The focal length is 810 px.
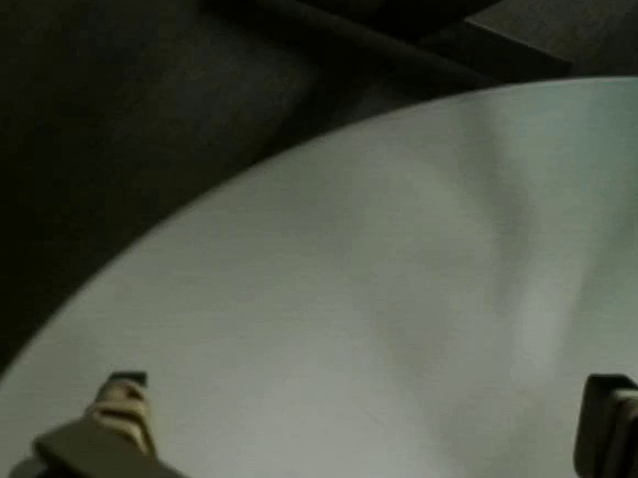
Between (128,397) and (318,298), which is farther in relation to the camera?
(318,298)

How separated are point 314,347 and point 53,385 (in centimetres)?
17.1

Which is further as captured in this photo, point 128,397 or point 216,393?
point 216,393

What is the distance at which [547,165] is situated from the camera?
1.647 ft

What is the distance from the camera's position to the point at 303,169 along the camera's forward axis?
19.35 inches

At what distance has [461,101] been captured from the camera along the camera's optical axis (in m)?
0.49

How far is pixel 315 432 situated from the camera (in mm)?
516

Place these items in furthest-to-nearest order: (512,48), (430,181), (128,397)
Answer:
(512,48) → (430,181) → (128,397)

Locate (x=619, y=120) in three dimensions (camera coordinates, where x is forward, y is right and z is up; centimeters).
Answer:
(50.0, 17.2, 6.8)

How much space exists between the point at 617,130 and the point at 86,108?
130.4 cm

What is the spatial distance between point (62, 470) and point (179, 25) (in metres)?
1.59

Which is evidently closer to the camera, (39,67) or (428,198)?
(428,198)

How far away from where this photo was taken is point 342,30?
1.63m

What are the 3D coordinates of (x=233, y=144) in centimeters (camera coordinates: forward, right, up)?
(164.0, -17.5, 19.1)

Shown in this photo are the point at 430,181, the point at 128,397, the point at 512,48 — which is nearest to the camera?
the point at 128,397

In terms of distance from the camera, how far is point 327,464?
520 mm

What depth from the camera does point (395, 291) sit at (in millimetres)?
507

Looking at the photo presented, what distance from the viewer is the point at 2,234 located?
1.64 metres

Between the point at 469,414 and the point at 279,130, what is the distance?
118.1 centimetres

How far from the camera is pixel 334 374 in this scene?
51.2cm

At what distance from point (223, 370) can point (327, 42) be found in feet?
4.00

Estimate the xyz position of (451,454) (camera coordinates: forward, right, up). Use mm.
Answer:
(524, 84, -138)

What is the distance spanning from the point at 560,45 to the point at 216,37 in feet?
2.19
